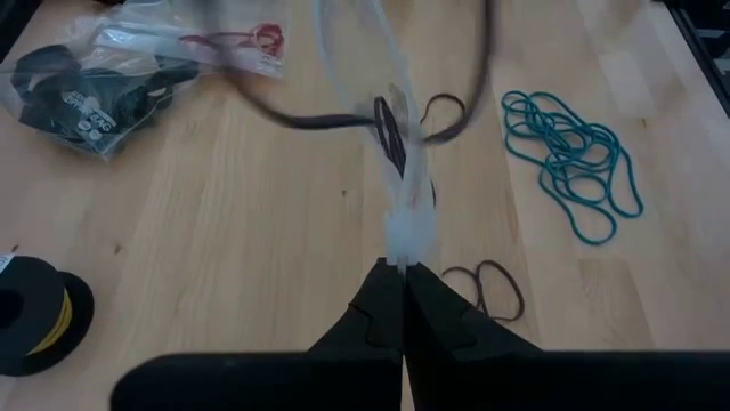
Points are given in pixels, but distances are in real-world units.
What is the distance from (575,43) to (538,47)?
4.6 centimetres

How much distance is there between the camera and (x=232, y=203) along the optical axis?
292 mm

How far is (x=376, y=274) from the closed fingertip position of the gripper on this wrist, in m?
0.020

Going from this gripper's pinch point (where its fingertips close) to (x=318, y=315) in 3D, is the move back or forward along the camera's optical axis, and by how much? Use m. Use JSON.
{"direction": "forward", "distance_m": 0.148}

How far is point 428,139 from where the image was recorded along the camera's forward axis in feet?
1.098

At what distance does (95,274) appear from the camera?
260 millimetres

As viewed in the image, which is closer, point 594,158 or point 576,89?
point 594,158

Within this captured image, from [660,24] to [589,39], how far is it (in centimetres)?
10.6

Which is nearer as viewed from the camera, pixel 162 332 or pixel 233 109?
pixel 162 332

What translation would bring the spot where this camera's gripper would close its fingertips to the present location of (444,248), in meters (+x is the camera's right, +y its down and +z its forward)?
(0.050, 0.012, 0.178)

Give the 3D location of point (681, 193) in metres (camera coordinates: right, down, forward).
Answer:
(0.283, -0.014, 0.328)

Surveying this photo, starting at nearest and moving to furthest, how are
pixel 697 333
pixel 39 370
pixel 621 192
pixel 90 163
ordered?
pixel 39 370 → pixel 697 333 → pixel 90 163 → pixel 621 192

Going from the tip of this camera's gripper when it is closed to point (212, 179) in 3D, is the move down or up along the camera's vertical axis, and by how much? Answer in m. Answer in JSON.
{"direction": "up", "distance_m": 0.043}

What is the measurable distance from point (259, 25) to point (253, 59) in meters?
0.060

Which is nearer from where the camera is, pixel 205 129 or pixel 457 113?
pixel 205 129

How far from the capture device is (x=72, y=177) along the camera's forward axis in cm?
29.3

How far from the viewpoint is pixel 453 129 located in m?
0.342

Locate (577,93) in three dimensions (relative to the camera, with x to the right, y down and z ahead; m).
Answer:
(0.217, -0.119, 0.377)

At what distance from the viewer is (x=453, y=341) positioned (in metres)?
0.061

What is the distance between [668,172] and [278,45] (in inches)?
15.50

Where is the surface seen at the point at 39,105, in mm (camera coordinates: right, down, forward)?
(-258, -81, 287)

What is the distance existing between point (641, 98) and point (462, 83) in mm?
190

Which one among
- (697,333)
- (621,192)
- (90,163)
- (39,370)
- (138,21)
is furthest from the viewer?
(138,21)

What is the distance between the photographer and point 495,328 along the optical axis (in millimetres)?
65

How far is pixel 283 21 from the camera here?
1.290 feet

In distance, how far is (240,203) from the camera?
0.960 feet

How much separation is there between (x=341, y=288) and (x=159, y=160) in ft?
0.613
